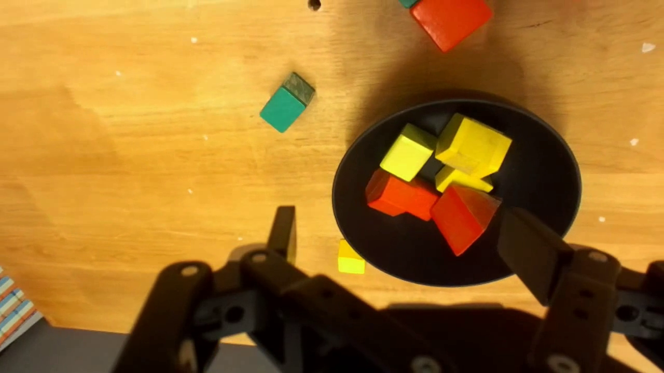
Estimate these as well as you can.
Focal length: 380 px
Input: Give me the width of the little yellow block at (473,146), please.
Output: 5 centimeters
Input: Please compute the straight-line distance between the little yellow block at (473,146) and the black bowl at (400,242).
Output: Around 11 centimeters, point to point.
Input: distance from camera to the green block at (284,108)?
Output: The green block at (284,108) sits about 29 centimeters away.
